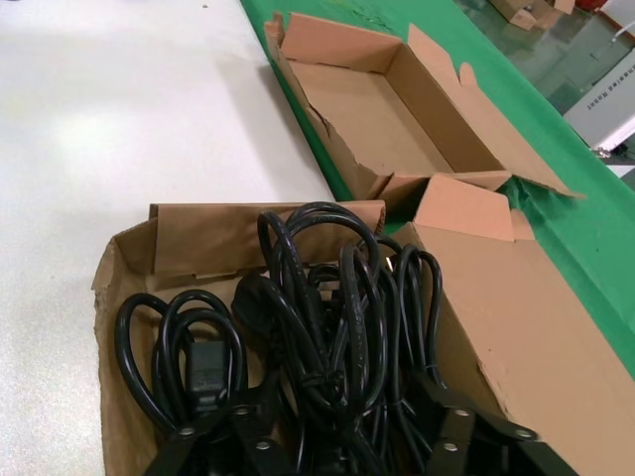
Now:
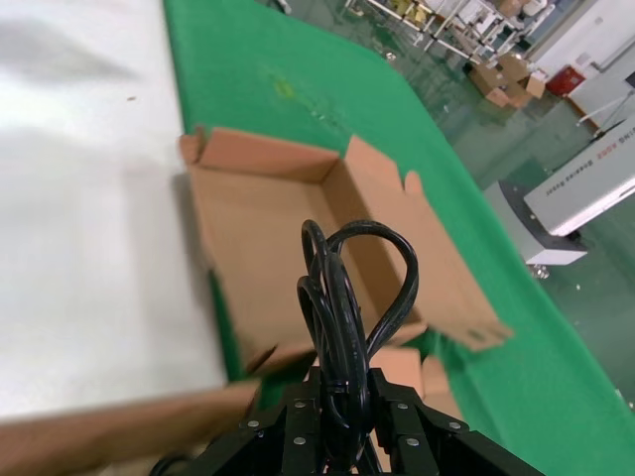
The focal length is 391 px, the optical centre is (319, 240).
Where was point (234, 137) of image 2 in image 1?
[310, 21]
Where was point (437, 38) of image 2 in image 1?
out of view
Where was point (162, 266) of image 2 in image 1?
[269, 135]
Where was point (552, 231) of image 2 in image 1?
[596, 146]
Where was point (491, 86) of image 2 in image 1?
[515, 8]
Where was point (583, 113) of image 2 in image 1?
[619, 26]
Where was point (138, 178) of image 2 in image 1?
[229, 68]
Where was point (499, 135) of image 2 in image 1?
[528, 60]
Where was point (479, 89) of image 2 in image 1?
[502, 14]
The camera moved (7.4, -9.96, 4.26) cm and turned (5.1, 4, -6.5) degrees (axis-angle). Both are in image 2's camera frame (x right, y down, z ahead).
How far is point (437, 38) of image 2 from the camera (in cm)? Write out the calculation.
Same point in image 1: out of view, so can't triangulate
Estimated depth ≈ 453.1 cm
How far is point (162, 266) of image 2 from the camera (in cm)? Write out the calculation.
Same point in image 1: (269, 135)
Lens distortion: small
Without the rotation = (269, 135) rotated by (-5.1, -4, 6.5) degrees = (253, 164)
Shift in y = 164 - 266 = -102 px
Pixels from centre = 164 - 240 = -76 px
Depth = (focal length * move down - pixels from centre * move ahead) / shift = (391 * (-9.96) - (-76) * 4.26) / (-102) = (-3894.36 - (-323.76)) / (-102) = -3570.6 / (-102) = 35.0 cm
